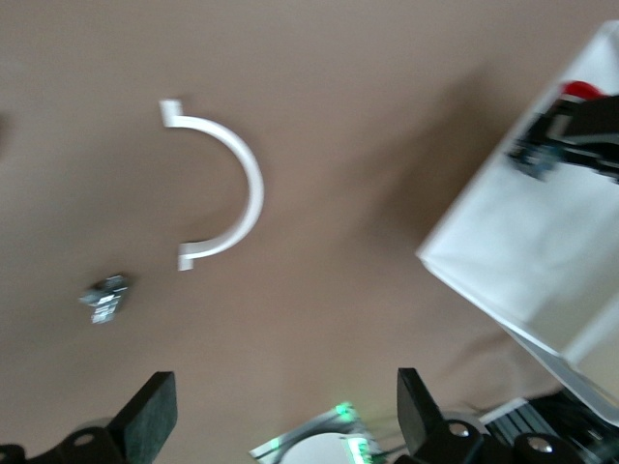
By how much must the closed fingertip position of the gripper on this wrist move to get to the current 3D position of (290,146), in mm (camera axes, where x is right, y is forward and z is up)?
(-15, 271, 166)

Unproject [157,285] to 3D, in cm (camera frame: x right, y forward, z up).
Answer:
(-19.7, 47.3, -6.3)

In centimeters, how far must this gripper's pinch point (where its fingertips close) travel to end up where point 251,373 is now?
44.5

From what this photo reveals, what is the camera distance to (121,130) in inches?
15.19

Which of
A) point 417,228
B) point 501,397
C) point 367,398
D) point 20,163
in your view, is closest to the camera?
point 20,163

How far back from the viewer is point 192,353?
0.532 meters

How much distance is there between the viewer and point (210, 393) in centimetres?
57.4

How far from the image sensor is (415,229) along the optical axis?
528mm

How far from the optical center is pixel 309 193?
1.530 feet

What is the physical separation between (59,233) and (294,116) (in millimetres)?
294

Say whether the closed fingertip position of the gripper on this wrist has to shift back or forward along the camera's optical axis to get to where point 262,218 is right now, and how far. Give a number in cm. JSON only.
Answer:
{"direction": "forward", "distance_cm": 30.2}

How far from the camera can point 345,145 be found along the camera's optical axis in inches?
17.70

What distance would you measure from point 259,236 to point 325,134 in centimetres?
14.9

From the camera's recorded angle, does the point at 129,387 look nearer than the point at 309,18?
No

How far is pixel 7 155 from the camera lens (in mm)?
372

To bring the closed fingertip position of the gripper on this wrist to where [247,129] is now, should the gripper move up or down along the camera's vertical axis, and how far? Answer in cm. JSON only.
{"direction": "up", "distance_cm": 18.1}

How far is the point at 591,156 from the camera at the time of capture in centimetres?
32.8

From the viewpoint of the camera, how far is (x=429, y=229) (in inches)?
20.99

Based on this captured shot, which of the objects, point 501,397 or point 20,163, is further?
point 501,397

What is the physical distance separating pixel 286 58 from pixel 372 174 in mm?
171

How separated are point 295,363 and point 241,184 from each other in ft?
1.000

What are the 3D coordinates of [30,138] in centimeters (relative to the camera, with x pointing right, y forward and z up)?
(-28.1, 37.0, 9.7)

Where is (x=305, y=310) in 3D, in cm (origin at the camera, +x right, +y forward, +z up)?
(-1.1, 54.5, -10.8)

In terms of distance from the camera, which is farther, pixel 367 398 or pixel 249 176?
pixel 367 398

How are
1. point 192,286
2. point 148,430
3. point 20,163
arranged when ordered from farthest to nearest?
point 192,286 → point 20,163 → point 148,430

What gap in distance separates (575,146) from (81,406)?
26.54 inches

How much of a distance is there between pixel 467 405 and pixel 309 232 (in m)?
0.535
